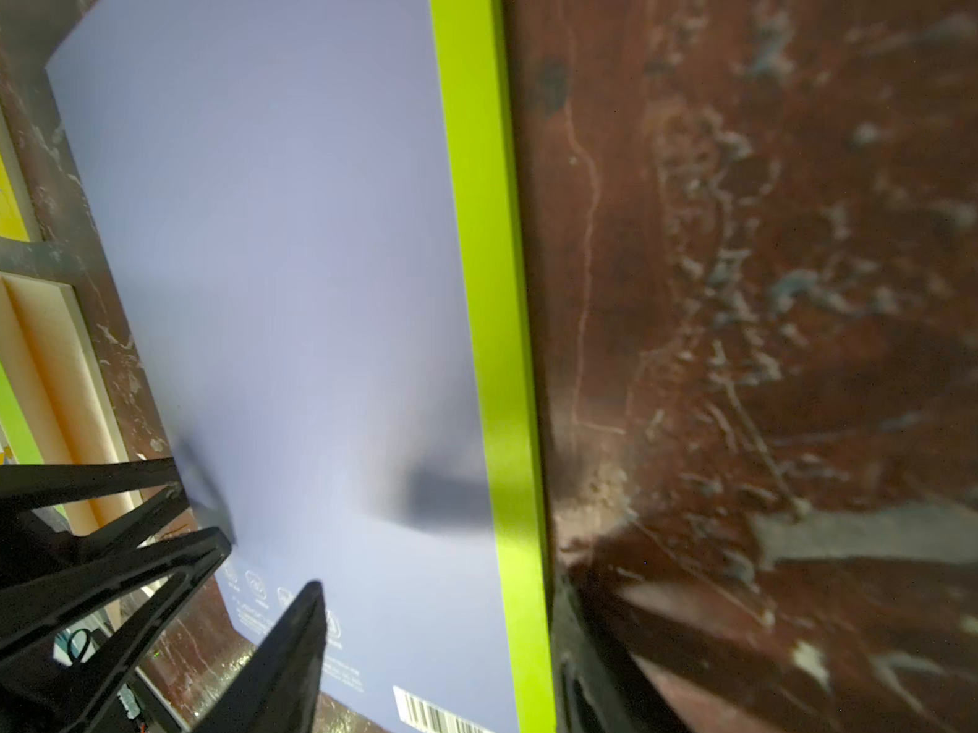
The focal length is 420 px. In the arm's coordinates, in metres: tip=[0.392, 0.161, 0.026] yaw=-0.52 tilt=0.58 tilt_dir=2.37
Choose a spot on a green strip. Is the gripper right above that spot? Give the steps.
Green strip: pixel (464, 94)
Going straight down, the gripper lands at: (463, 568)
Offset right in the image ≈ -0.001 m
Offset up in the image ≈ 0.097 m
Image right, in the arm's axes = (cos(yaw), sin(yaw)) = (cos(-0.52), sin(-0.52)) = (0.868, -0.497)
Image up, in the arm's axes = (-sin(yaw), cos(yaw)) = (0.497, 0.868)
Move = offset right × image right + offset up × image up = -0.001 × (0.868, -0.497) + 0.097 × (0.497, 0.868) = (0.047, 0.085) m
Target = tip + move = (0.392, 0.161) + (0.047, 0.085) = (0.439, 0.246) m
Length of the move = √(0.047² + 0.085²) = 0.097 m
Lined up (within 0.02 m)? 0.097 ≥ 0.02, so no
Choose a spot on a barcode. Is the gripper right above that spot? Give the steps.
Barcode: pixel (418, 712)
Going straight down, the gripper lands at: (463, 568)
Offset right in the image ≈ -0.016 m
Offset up in the image ≈ -0.065 m
Image right, in the arm's axes = (cos(yaw), sin(yaw)) = (cos(-0.52), sin(-0.52)) = (0.868, -0.497)
Image up, in the arm's axes = (-sin(yaw), cos(yaw)) = (0.497, 0.868)
Move = offset right × image right + offset up × image up = -0.016 × (0.868, -0.497) + (-0.065) × (0.497, 0.868) = (-0.046, -0.048) m
Target = tip + move = (0.392, 0.161) + (-0.046, -0.048) = (0.346, 0.113) m
Length of the move = √((-0.046)² + (-0.048)²) = 0.066 m
Lined up (within 0.02 m)? 0.066 ≥ 0.02, so no
